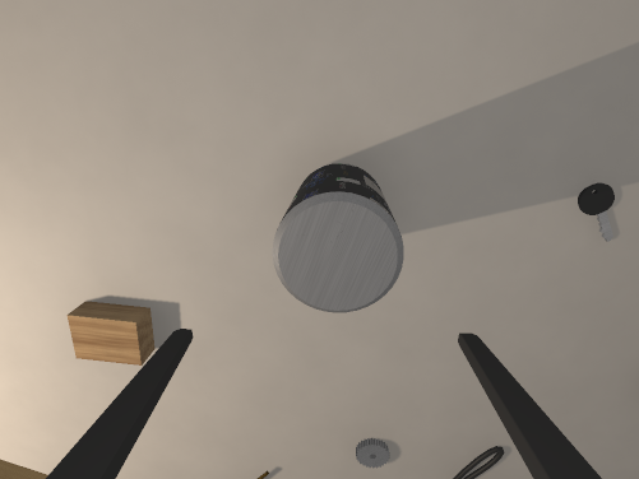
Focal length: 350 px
Q: which is nearer, the block at <111, 333> or the can at <338, 241>
A: The can
Q: which is nearer, the key at <598, 205> or the gear at <373, 452>
A: The key
Q: which is nearer, the surface at <308, 238> or the surface at <37, 180>
A: The surface at <308, 238>
Q: which is nearer, the surface at <38, 60> or the surface at <286, 270>
A: The surface at <286, 270>
